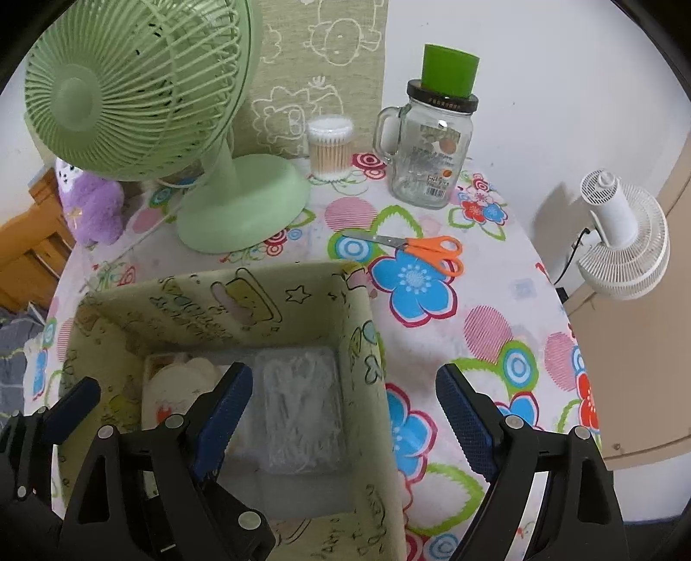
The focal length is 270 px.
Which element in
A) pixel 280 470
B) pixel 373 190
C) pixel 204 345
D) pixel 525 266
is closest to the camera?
pixel 280 470

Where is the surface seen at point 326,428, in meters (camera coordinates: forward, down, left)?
(0.155, 0.085, 0.011)

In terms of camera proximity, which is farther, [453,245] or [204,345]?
[453,245]

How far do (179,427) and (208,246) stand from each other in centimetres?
23.2

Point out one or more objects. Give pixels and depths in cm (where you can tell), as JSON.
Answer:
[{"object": "white fan", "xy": [622, 242]}, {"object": "cotton swab jar", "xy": [331, 147], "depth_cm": 27.3}, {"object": "clear bag", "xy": [302, 410]}]

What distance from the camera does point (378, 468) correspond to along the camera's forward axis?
3.32 inches

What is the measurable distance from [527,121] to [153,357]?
1.998 feet

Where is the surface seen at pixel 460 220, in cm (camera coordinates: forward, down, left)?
(28.4, -8.8, -13.8)

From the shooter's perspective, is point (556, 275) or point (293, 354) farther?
point (556, 275)

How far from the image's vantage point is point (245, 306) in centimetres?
14.3

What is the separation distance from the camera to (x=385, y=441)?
0.089m

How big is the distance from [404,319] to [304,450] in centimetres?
13.1

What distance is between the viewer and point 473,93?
10.90 inches

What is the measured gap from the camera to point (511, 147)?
0.361m

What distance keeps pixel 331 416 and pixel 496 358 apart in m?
0.149

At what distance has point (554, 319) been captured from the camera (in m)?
0.217

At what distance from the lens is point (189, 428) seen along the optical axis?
0.221 ft

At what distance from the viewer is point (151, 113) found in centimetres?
9.3
